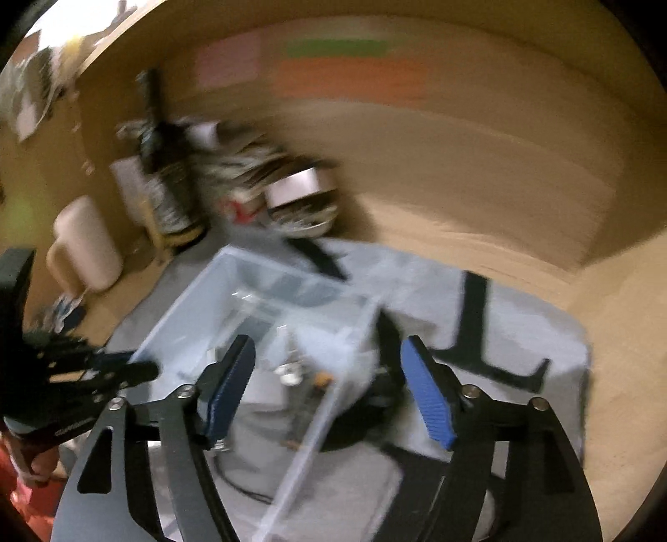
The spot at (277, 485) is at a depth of 0.161m.
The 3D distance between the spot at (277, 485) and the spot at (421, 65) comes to 0.459m.
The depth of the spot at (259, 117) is 0.349m.
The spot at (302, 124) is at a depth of 0.336m.
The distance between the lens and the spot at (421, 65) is 0.216m.
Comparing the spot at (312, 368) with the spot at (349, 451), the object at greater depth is the spot at (312, 368).
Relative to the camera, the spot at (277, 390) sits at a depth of 0.197m.
